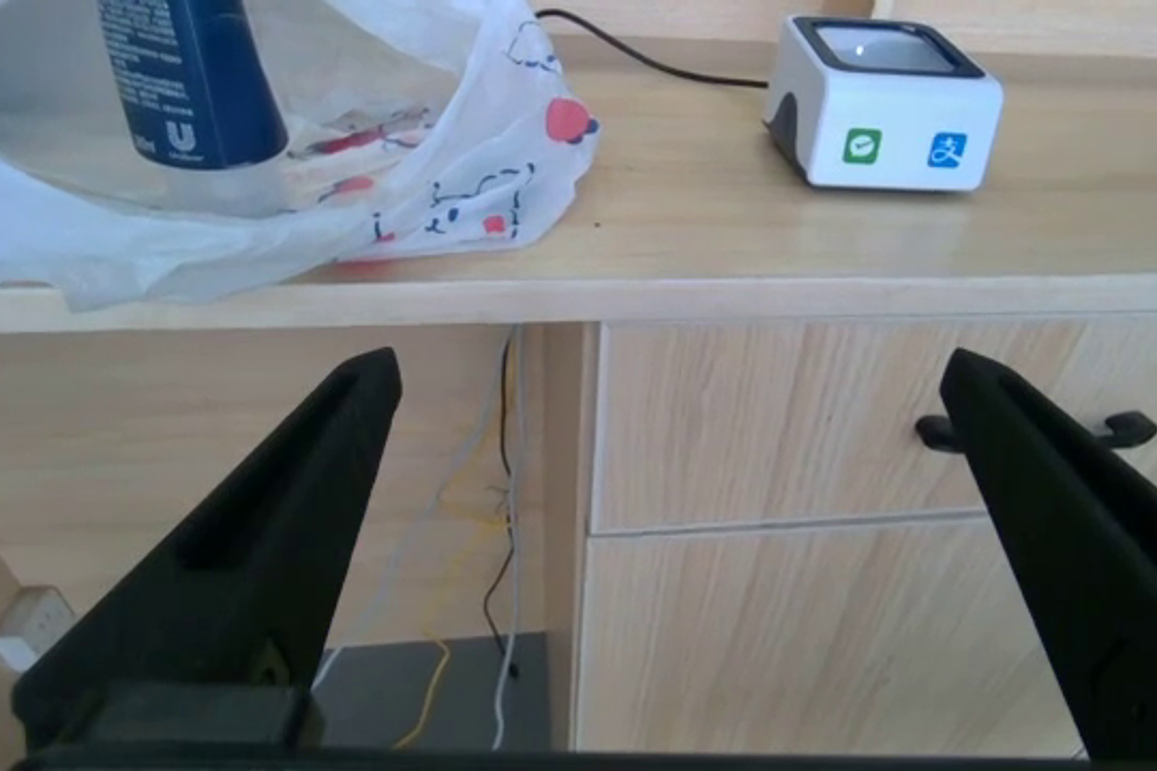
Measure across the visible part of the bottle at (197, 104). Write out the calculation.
True size ≈ 6.0 cm
Opposite edges: (129, 123), (266, 85)
Size in the image = √((266 − 129)² + (123 − 85)²) = 142 px
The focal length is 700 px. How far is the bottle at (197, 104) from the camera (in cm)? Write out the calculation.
Distance = focal length × true size ÷ size in the image = 700 × 6.0 ÷ 142 = 29.6 cm
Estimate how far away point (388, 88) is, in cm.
41.3
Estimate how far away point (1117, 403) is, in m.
0.36
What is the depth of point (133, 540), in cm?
93.3
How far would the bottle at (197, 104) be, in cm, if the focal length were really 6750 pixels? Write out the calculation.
Distance = focal length × true size ÷ size in the image = 6750 × 6.0 ÷ 142 = 285.2 cm
